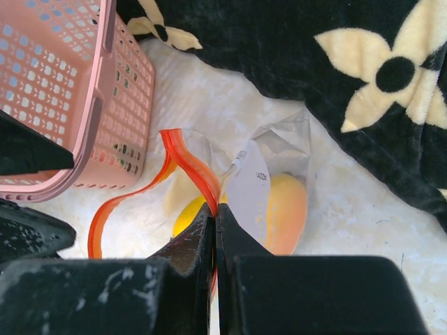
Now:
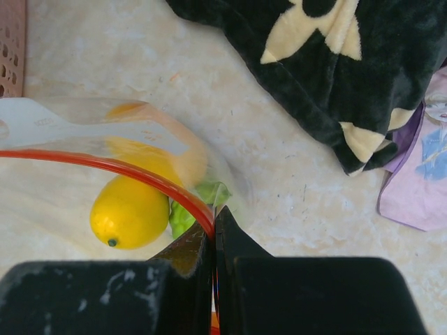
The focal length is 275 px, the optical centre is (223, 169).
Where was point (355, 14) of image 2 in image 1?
[437, 86]
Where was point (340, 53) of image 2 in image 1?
[425, 123]
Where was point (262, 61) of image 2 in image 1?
[342, 130]
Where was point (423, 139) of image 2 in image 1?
out of view
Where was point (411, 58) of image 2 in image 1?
out of view
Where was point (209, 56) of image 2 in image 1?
[293, 125]
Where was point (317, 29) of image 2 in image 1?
[395, 102]
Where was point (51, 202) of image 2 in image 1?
hidden
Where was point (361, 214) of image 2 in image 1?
out of view
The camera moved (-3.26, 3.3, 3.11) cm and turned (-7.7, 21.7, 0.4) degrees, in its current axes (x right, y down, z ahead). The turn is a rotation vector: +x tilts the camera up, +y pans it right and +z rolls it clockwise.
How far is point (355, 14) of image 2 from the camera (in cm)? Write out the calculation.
In image 1: (437, 86)
Lens distortion: small
Without the rotation = (437, 86) rotated by (7.7, -21.7, -0.4) degrees = (308, 62)
Shift in y = 62 - 14 = 48 px
Pixels from centre = 62 - 169 = -107 px
Depth = (focal length · move down - pixels from centre · move ahead) / shift = (275 · 3.3 - (-107) · 3.11) / 48 = (907.5 - (-332.77)) / 48 = 1240.27 / 48 = 25.8 cm
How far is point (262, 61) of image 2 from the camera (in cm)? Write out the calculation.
In image 1: (342, 130)
Lens distortion: small
Without the rotation = (342, 130) rotated by (7.7, -21.7, -0.4) degrees = (232, 95)
Shift in y = 95 - 61 = 34 px
Pixels from centre = 95 - 169 = -74 px
Depth = (focal length · move down - pixels from centre · move ahead) / shift = (275 · 3.3 - (-74) · 3.11) / 34 = (907.5 - (-230.14)) / 34 = 1137.64 / 34 = 33.5 cm
